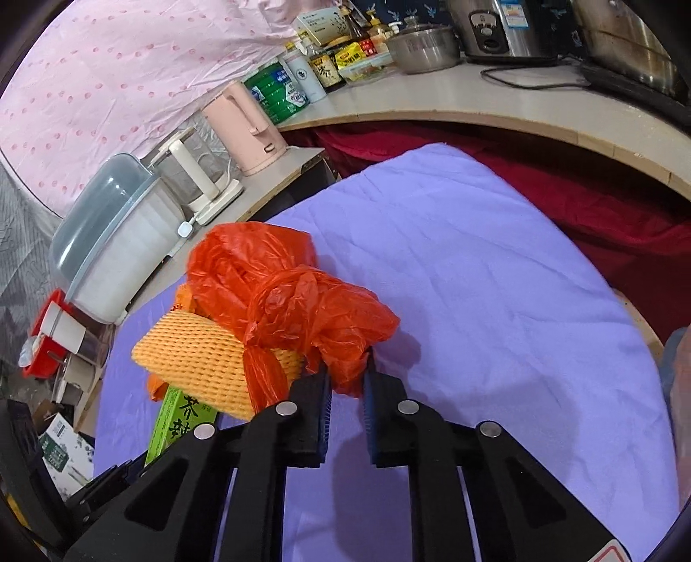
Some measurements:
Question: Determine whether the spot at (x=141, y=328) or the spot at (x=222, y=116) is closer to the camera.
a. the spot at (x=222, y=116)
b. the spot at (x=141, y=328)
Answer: b.

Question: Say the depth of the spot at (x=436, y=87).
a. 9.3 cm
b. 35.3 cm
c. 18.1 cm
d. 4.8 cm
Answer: b.

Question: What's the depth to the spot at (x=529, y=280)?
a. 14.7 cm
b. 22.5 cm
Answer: a.

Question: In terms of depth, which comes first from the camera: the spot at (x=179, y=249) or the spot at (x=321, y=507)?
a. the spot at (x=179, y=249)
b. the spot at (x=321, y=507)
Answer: b.

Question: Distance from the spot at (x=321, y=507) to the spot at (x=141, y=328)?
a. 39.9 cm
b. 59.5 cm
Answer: a.

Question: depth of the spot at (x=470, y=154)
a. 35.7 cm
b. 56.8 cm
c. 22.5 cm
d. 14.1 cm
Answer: a.

